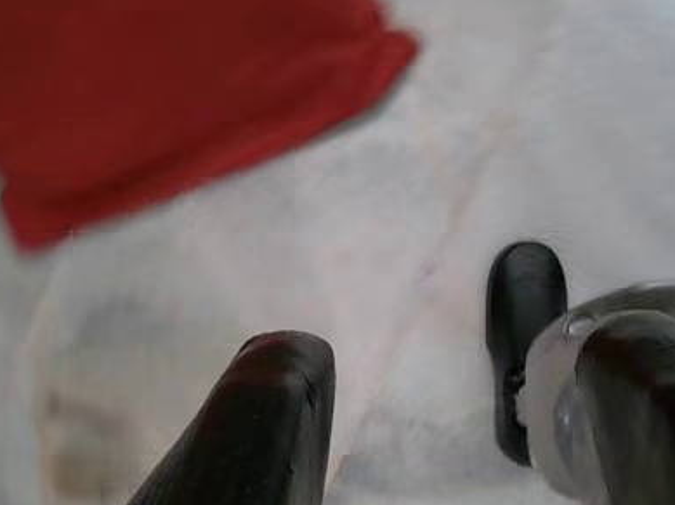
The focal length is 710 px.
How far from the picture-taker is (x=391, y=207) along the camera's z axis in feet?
2.145

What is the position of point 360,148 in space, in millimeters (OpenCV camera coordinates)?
(22, -95, 664)

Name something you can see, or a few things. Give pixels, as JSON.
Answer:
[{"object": "pillow", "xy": [113, 40]}]

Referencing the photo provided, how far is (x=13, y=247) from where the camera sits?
29.05 inches

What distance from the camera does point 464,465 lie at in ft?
2.063

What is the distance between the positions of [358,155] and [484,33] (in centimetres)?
15.9

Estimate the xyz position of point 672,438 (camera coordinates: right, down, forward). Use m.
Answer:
(0.034, 0.019, 0.066)

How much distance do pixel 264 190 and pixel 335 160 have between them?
0.240 feet

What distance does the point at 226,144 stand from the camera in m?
0.609

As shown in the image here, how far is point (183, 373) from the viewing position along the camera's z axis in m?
0.689

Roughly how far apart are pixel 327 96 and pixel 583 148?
231 mm

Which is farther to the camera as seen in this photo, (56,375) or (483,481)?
(56,375)

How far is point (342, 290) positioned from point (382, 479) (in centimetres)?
18.1

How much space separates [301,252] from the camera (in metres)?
0.669

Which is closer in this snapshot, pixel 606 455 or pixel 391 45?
pixel 606 455

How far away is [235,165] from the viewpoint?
0.630 m

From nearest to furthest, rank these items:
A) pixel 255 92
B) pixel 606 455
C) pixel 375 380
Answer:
pixel 606 455, pixel 255 92, pixel 375 380

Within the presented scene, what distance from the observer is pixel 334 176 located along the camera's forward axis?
667 millimetres
